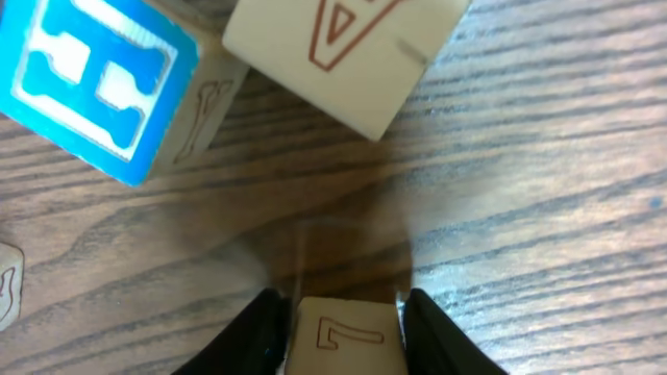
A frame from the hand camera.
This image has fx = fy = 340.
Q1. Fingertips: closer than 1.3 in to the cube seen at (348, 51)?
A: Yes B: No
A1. B

